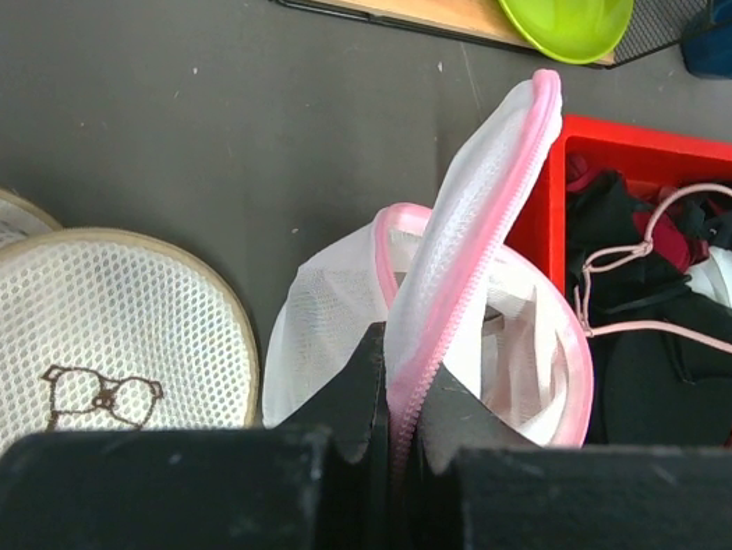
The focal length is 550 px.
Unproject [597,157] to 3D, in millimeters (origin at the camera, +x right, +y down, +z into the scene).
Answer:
(167, -85, 382)

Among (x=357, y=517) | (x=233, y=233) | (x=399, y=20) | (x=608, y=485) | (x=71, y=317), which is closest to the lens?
(x=608, y=485)

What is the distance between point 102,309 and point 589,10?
0.41 m

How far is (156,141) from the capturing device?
0.30 m

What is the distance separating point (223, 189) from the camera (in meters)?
0.32

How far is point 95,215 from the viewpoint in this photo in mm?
291

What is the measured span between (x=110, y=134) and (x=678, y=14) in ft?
1.69

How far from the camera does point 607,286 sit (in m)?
0.36

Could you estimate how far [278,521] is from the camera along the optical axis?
0.103 ft

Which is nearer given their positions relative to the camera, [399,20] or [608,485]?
[608,485]

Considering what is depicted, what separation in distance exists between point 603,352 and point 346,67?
25.0 centimetres

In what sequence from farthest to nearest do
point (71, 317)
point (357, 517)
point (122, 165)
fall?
point (122, 165) → point (71, 317) → point (357, 517)

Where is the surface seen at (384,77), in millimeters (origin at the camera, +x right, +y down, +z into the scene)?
(12, -133, 364)

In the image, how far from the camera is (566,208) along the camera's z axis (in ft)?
1.24

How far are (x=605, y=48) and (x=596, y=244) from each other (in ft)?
0.54

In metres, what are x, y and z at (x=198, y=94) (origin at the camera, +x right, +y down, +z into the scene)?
(-0.095, -0.103, 0.312)

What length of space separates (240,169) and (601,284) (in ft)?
0.81

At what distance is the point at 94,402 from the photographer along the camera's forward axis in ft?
0.88

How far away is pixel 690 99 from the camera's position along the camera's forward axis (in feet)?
1.68

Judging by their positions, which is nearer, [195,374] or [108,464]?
[108,464]

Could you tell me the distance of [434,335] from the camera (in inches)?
3.91

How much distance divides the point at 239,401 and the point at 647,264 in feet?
0.92

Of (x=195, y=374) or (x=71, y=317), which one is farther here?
(x=195, y=374)
